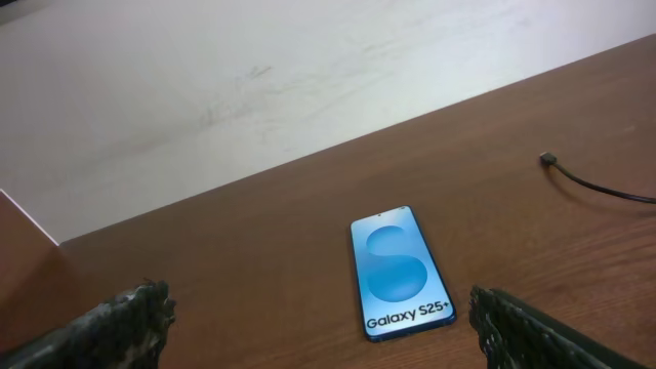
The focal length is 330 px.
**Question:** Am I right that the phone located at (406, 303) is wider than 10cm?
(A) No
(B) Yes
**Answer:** (A) No

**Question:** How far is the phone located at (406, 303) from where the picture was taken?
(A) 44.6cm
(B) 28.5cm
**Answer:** (B) 28.5cm

